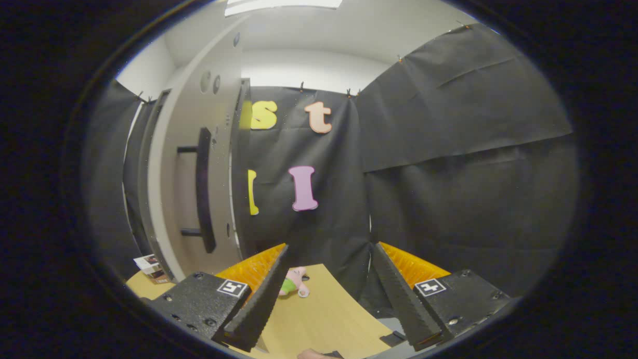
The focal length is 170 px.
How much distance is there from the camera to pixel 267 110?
1042 mm

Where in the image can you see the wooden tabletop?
(324,318)

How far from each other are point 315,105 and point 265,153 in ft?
1.846

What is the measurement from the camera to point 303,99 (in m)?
1.162

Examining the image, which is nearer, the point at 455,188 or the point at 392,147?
the point at 455,188

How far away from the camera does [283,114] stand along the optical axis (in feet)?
3.570

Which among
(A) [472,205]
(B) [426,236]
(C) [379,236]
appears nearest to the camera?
(A) [472,205]

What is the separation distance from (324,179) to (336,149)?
26.9 cm

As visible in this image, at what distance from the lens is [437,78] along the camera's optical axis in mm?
513

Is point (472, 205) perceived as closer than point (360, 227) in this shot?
Yes

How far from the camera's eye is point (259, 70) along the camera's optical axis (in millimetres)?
1236

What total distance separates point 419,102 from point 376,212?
2.699 feet

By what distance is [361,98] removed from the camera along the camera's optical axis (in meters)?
1.193

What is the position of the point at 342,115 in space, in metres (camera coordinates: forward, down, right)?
(1.232, -0.575, 0.179)

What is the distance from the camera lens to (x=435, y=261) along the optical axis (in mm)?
584

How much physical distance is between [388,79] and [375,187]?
0.838 meters

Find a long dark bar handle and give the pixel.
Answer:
(204, 191)

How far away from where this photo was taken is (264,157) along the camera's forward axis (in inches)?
40.39

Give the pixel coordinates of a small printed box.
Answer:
(152,268)

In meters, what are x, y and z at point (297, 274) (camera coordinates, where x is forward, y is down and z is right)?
(0.652, 0.487, -0.106)
